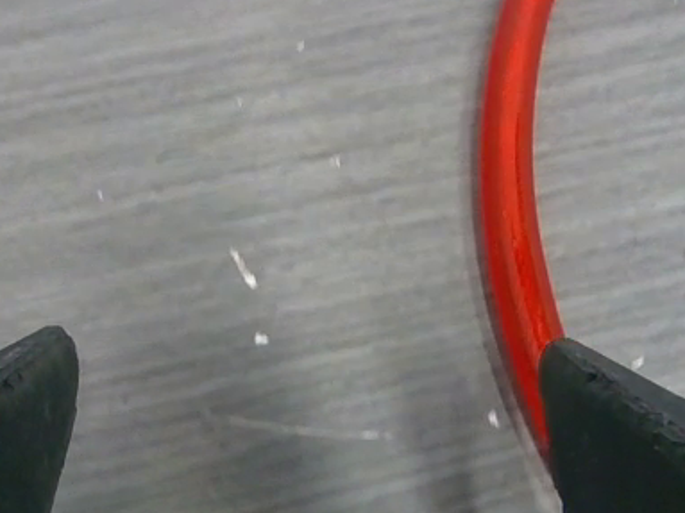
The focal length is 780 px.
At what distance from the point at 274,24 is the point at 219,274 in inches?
2.83

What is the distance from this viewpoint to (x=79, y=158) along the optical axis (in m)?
0.191

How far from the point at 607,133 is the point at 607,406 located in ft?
0.343

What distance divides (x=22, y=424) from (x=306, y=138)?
10.4 centimetres

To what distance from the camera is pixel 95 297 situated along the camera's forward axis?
0.589 feet

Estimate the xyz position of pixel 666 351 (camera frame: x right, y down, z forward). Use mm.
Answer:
(75, 22, 182)

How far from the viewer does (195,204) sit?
0.619 feet

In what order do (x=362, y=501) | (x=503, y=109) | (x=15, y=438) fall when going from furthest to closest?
1. (x=503, y=109)
2. (x=362, y=501)
3. (x=15, y=438)

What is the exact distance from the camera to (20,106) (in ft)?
0.641

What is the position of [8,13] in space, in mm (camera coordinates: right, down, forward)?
(-90, -66, 205)

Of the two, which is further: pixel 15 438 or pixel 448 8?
pixel 448 8

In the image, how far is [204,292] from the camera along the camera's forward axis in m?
0.181

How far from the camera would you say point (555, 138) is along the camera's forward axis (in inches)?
7.84

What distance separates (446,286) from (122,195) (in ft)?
0.268

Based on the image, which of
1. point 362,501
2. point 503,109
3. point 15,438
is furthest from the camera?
point 503,109

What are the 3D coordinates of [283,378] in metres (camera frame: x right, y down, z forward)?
(-0.014, 0.028, 0.175)

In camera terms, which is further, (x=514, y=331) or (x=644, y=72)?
(x=644, y=72)

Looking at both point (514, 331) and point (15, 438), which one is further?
point (514, 331)

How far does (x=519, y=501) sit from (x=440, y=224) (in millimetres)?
66

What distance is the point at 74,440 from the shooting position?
6.63 inches

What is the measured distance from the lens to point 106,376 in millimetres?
173

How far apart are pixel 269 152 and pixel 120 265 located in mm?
46

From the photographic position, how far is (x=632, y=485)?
4.18 inches
